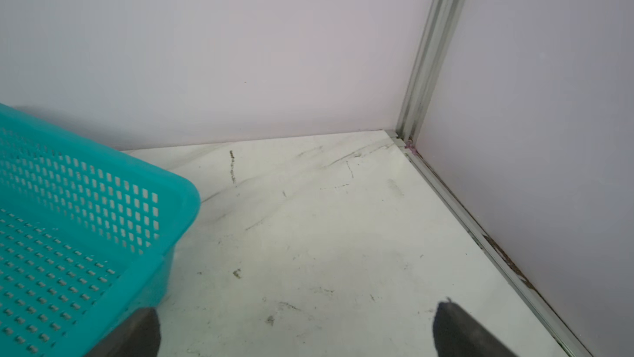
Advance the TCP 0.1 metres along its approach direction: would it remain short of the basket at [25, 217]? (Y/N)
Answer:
Y
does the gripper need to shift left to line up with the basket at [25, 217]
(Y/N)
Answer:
Y
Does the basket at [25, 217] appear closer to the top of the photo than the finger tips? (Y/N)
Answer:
Y
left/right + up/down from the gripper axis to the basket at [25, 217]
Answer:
left by 0.299 metres, down by 0.123 metres
